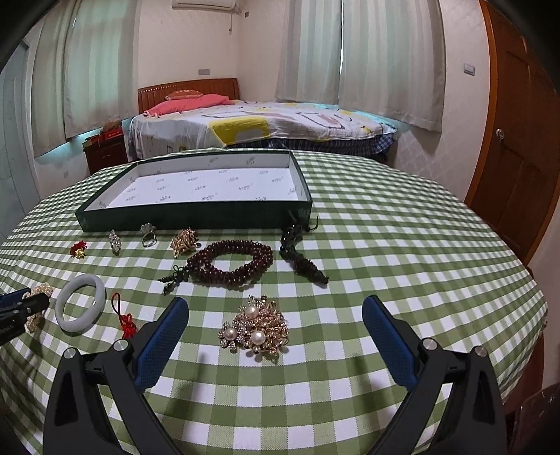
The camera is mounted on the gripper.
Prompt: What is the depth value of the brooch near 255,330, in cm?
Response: 13.2 centimetres.

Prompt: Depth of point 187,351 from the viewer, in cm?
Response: 12.5 centimetres.

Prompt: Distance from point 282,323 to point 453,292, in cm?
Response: 18.4 centimetres.

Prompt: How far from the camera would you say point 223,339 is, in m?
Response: 0.134 metres.

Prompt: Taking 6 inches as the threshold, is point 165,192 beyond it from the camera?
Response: Yes.

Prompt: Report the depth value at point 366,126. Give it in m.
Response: 1.140 metres.

